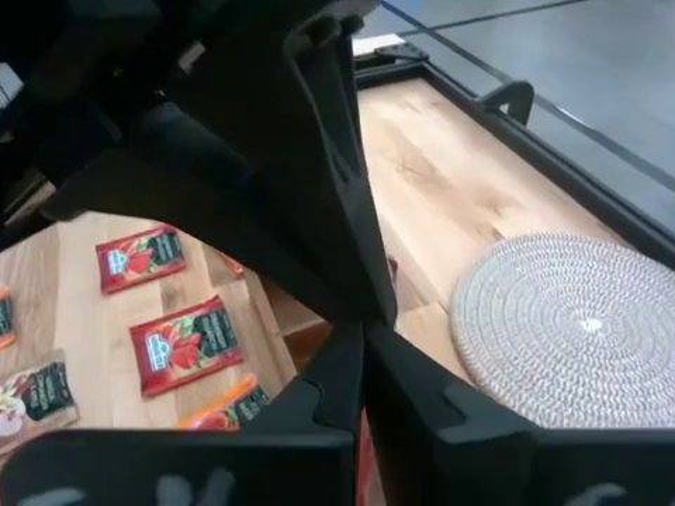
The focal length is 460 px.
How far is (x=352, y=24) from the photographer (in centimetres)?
10.7

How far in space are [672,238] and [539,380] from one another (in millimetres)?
193

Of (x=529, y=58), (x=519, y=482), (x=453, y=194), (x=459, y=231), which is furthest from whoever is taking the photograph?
(x=529, y=58)

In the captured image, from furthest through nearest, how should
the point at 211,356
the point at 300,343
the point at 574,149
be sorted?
the point at 574,149, the point at 211,356, the point at 300,343

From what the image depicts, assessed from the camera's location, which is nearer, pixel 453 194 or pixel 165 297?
pixel 165 297

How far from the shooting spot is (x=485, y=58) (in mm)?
2832

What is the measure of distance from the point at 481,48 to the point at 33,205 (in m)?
3.25

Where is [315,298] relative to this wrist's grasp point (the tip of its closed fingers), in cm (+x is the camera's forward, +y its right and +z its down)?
(0.2, -1.1, -0.8)

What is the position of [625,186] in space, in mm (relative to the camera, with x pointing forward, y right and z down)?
(1922, 1179, -274)

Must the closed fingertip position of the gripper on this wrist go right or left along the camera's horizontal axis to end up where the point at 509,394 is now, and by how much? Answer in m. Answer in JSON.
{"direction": "right", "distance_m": 0.109}

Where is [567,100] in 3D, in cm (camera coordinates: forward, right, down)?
(243.1, 119.6, -79.6)

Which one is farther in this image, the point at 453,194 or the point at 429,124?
the point at 429,124

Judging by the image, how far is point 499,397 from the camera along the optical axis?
306mm

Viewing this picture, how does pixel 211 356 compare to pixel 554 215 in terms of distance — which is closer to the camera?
pixel 211 356

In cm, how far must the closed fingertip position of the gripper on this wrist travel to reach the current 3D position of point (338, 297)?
1.0

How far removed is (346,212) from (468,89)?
565mm

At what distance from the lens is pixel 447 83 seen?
24.37 inches

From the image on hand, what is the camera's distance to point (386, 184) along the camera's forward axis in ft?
1.60

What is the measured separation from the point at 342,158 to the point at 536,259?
334 millimetres

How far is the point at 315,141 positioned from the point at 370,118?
0.53 m

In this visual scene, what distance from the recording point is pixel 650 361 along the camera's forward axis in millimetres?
323

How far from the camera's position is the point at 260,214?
105 millimetres

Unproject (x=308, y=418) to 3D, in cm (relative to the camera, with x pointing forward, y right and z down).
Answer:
(6.1, -0.4, 2.2)

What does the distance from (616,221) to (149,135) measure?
443mm

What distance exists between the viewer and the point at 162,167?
0.09 metres

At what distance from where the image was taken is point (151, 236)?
0.43m

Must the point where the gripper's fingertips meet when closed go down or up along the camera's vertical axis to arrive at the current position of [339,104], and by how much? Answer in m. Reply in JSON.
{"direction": "up", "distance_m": 0.056}
